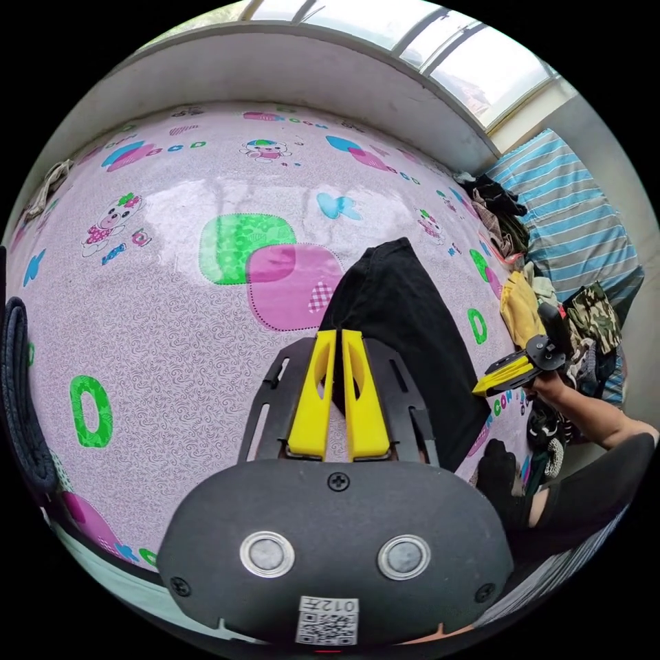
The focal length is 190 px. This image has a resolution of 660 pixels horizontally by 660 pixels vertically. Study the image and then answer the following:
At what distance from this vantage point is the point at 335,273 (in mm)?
244

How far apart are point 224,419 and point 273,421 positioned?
12.0 cm

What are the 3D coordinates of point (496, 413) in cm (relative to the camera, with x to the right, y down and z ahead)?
(36.4, 17.3, 31.1)

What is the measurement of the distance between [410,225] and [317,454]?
1.456 feet

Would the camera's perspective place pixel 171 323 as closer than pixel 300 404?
No

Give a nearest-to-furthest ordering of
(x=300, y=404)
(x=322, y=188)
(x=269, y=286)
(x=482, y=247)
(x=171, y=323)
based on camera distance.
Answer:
(x=300, y=404), (x=171, y=323), (x=269, y=286), (x=322, y=188), (x=482, y=247)

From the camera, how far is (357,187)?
13.20 inches

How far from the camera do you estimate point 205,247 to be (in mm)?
188

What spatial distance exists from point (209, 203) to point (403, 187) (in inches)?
19.16

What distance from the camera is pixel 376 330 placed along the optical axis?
0.776 ft

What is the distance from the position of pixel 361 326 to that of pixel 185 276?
0.21 metres

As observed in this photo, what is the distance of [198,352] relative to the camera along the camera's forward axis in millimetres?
158

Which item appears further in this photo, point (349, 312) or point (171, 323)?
point (349, 312)

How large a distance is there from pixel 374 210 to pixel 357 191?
0.196 feet

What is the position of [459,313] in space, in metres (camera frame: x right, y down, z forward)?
(0.254, -0.043, 0.334)

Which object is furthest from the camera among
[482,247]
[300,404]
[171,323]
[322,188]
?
[482,247]

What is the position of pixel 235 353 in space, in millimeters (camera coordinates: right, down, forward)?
(-92, 18, 173)

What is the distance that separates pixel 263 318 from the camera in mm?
192

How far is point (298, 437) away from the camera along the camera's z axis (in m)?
0.07

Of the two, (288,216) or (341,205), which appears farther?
(341,205)

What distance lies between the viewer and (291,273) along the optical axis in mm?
220

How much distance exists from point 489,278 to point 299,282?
605mm

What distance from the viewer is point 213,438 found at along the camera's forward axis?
0.14m
